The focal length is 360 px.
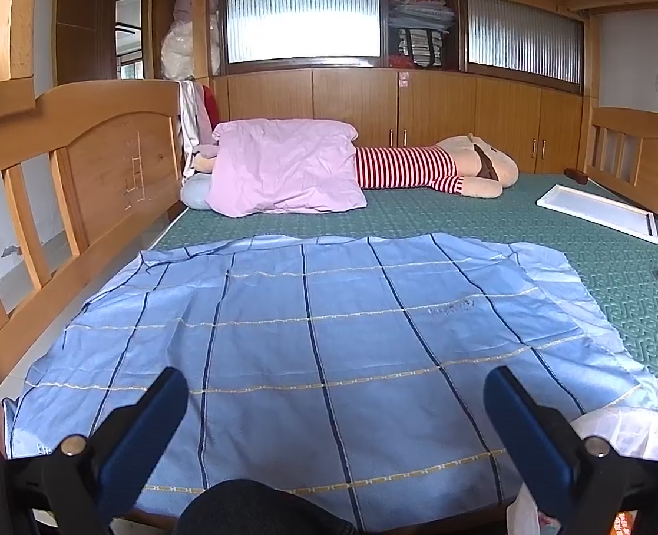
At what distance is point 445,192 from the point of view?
4.095ft

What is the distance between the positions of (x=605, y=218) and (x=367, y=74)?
1.146 m

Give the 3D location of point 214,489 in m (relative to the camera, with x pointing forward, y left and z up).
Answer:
(0.231, 0.089, -0.170)

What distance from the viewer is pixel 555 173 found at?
5.281 ft

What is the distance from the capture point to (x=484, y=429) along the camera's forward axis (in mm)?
376

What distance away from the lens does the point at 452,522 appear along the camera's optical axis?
0.298 m

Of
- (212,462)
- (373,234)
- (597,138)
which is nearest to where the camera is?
(212,462)

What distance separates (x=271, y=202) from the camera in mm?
1060

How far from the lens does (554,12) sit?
1.198 metres

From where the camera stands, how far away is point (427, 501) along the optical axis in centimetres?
31.6

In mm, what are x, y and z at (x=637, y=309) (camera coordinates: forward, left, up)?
(553, -649, -87)

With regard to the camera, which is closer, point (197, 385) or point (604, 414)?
point (604, 414)

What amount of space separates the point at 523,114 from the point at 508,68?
0.242m

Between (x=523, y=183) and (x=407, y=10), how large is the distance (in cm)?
103.2

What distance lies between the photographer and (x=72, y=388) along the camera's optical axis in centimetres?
42.2

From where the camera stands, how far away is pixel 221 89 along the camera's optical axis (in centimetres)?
144.3

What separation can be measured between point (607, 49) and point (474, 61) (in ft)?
2.551

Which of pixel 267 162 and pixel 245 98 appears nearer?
pixel 267 162

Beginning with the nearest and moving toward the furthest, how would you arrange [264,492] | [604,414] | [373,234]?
[264,492], [604,414], [373,234]

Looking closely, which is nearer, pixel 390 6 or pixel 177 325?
pixel 177 325

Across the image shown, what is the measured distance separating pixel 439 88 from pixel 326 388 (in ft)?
4.864

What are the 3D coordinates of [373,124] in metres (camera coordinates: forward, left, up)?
(1.530, -0.196, 0.641)

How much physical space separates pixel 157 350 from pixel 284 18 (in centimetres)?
152.5
